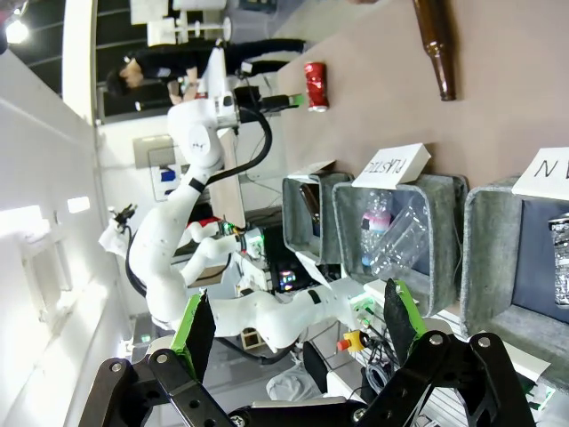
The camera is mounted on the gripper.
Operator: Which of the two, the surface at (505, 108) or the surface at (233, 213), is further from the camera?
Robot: The surface at (233, 213).
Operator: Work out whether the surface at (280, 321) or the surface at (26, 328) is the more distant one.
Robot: The surface at (26, 328).
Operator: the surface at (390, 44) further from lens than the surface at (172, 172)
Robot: Nope.
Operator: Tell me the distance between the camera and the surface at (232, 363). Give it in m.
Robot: 4.24 m.
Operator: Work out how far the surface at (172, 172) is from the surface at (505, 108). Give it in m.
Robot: 5.66 m.
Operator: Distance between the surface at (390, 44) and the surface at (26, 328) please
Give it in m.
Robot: 2.63 m.
